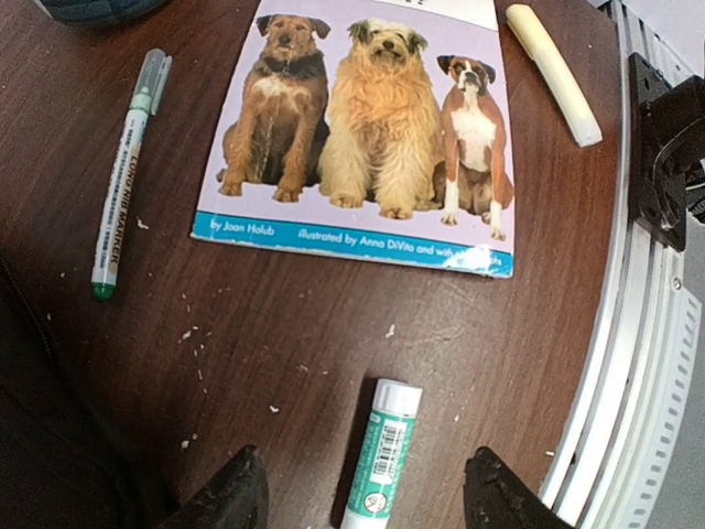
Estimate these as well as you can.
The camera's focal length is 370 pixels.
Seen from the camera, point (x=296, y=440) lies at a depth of 151 mm.
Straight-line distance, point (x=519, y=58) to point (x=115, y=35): 270 mm.
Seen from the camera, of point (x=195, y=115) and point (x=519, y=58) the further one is point (x=519, y=58).
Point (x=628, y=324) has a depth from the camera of 200 mm.
